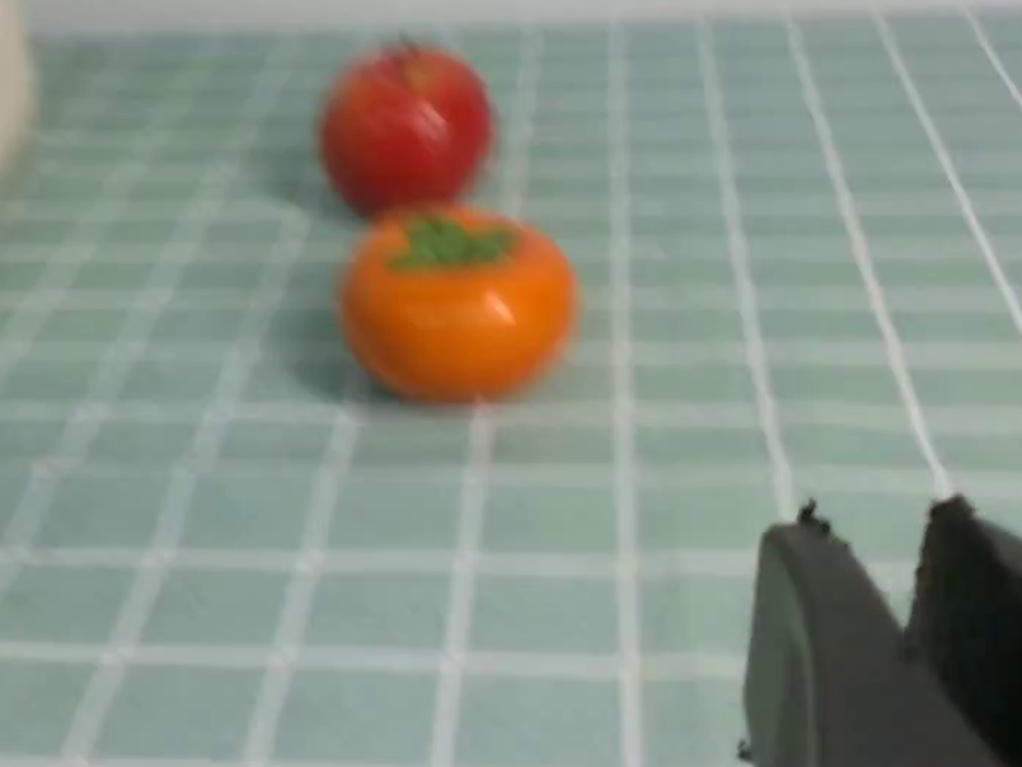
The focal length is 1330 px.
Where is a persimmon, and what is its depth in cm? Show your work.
Pixel: (462, 279)
Opposite edges: (340, 304), (576, 304)
Span in the image = 576 − 340 = 236 px
Real span ≈ 8.1 cm
Depth = focal length × real span ÷ span in the image = 1330 × 8.1 ÷ 236 = 45.6 cm
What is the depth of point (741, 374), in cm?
48.3
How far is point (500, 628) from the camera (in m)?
0.39
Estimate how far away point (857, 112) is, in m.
0.65
